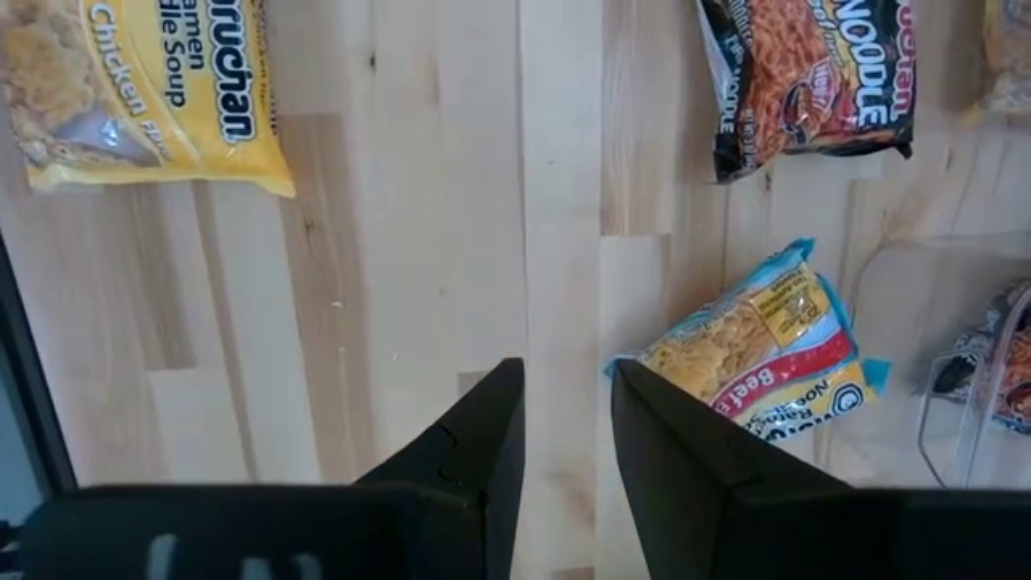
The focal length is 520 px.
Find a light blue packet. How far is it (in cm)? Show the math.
Position in the image: (754, 358)
Opposite edges: (722, 297), (807, 429)
Apparent span = sqrt((807 - 722)**2 + (429 - 297)**2) = 157 px
True span ~ 9.0 cm
Depth = focal length * true span / apparent span = 520 * 9.0 / 157 = 29.8 cm
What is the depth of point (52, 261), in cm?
27.7
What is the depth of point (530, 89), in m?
0.28
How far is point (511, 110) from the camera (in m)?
0.28
